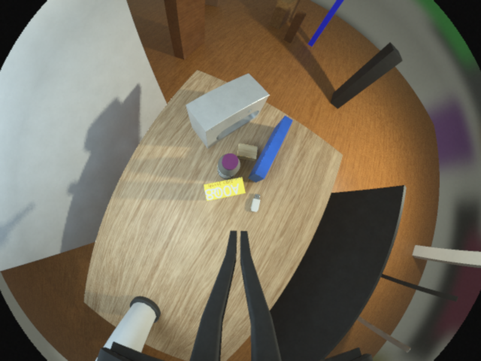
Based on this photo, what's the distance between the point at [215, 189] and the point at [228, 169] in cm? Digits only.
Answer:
6
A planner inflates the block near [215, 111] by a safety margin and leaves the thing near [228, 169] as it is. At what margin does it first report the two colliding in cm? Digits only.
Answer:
5
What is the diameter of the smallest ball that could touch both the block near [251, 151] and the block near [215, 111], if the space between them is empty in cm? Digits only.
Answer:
4
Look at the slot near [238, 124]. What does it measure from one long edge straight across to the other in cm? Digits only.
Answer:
4
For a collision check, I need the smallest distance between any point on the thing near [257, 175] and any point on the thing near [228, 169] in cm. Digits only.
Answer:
3
